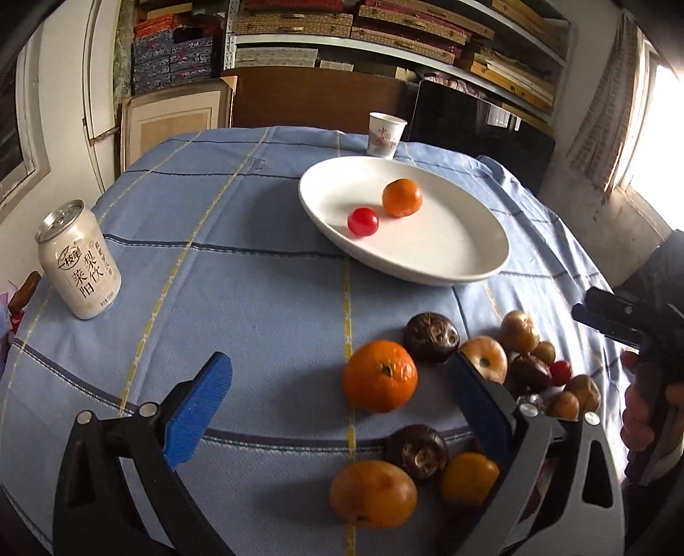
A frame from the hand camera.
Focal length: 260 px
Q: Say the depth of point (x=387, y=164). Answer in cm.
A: 36.9cm.
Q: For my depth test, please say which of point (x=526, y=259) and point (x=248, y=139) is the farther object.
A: Point (x=248, y=139).
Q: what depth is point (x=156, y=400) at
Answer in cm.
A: 13.1cm.
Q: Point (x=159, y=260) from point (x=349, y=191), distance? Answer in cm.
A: 24.2cm.
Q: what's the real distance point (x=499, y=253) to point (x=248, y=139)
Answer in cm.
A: 49.3cm.
